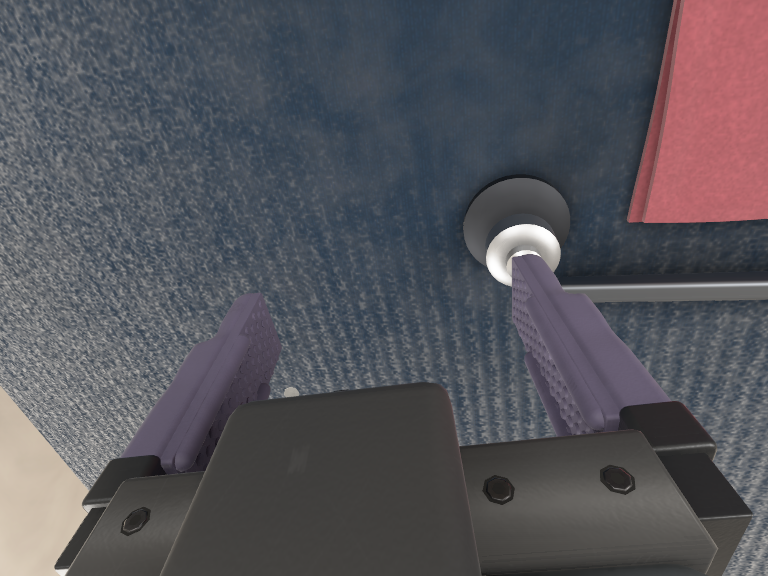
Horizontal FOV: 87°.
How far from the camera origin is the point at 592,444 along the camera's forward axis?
0.218 feet

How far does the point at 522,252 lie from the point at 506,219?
3.0 cm

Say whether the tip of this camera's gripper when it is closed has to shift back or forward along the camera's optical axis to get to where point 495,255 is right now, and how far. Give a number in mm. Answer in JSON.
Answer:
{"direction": "forward", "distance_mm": 101}

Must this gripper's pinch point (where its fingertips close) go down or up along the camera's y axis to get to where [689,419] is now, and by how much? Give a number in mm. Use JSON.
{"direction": "down", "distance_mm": 18}

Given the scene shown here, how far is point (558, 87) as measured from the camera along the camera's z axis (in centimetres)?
25.6

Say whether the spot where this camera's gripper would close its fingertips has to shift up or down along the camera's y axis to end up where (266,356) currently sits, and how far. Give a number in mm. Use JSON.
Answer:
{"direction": "down", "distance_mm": 19}

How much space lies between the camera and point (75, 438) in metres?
0.59

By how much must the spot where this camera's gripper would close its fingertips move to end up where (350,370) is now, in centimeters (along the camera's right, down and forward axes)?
(-3.7, 8.0, 26.2)

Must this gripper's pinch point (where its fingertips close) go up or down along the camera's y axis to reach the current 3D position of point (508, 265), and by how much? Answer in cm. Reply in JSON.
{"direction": "up", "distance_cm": 2.1}

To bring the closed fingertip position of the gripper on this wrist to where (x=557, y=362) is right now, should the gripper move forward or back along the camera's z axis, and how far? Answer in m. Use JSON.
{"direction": "back", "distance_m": 0.058}

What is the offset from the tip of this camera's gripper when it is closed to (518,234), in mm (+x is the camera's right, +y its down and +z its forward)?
(82, -40, 91)

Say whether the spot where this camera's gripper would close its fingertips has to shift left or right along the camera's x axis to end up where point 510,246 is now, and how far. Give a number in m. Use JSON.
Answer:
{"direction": "right", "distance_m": 0.078}

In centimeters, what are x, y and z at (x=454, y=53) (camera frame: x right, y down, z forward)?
(4.5, -15.0, 25.6)

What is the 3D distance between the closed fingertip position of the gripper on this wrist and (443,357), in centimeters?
24.5

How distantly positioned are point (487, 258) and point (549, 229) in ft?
0.14

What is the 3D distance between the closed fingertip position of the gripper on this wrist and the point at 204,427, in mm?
79

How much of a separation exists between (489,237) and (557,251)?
0.141 ft

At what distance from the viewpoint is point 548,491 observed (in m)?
0.06

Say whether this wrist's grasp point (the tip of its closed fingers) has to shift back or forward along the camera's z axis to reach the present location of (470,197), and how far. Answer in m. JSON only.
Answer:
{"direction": "forward", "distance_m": 0.145}

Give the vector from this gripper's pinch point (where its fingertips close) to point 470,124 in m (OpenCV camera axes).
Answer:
(0.058, -0.119, 0.118)
